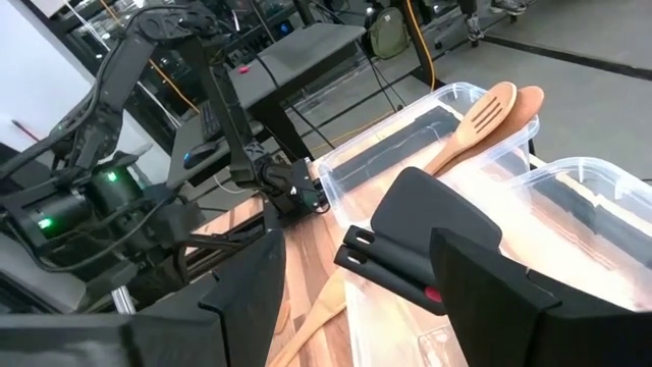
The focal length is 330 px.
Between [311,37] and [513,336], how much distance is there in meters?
1.439

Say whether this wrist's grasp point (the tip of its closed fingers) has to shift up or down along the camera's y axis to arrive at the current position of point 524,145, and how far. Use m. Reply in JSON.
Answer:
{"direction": "up", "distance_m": 0.060}

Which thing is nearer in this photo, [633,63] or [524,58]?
[633,63]

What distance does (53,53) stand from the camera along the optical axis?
8.591 ft

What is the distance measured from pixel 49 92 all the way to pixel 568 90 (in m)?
3.789

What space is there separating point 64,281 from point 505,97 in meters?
3.263

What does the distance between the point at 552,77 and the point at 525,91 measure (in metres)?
2.163

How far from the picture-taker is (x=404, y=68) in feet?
10.402

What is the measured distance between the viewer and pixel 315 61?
1.062m

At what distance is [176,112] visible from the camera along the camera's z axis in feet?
10.180

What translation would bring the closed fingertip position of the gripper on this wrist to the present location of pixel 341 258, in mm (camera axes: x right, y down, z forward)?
(-1, 55, 214)

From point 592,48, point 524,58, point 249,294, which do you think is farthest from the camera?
point 524,58

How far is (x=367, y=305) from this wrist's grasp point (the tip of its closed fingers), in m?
0.213

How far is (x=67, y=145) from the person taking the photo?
39.2 cm

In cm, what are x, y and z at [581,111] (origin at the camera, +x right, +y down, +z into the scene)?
(134.1, -38.4, 175.1)

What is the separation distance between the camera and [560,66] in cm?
212.8

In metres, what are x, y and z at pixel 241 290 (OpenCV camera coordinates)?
(-0.018, 0.022, 0.066)

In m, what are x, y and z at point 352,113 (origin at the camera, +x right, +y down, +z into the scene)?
(0.195, -0.630, 2.997)

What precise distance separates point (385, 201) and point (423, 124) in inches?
14.73

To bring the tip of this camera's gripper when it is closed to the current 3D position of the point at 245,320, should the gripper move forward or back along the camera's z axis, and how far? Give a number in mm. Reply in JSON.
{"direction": "back", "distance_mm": 41}

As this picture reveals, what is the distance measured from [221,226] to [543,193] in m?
0.701

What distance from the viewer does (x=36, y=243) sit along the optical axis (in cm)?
35.8

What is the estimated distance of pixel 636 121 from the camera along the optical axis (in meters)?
1.539

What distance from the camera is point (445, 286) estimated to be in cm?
9.4

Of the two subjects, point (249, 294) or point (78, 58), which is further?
point (78, 58)

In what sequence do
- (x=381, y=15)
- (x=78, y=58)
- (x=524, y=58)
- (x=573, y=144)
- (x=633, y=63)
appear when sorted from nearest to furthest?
(x=573, y=144) < (x=633, y=63) < (x=524, y=58) < (x=78, y=58) < (x=381, y=15)
